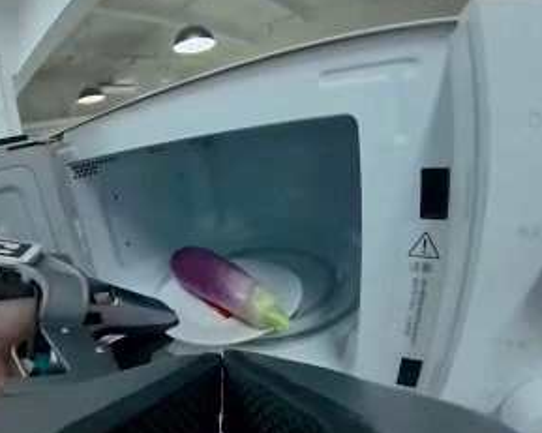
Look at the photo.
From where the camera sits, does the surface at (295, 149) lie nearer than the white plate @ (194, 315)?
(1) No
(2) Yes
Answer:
1
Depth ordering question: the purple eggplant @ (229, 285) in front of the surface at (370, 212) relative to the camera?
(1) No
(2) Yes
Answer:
1
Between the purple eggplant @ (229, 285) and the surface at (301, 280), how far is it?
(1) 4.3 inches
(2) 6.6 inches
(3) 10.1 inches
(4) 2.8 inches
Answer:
1
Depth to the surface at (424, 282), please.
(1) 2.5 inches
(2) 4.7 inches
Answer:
2
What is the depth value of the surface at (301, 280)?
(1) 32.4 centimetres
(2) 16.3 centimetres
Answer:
1
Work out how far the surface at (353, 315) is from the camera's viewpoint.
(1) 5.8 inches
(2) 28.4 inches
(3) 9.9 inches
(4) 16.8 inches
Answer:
3
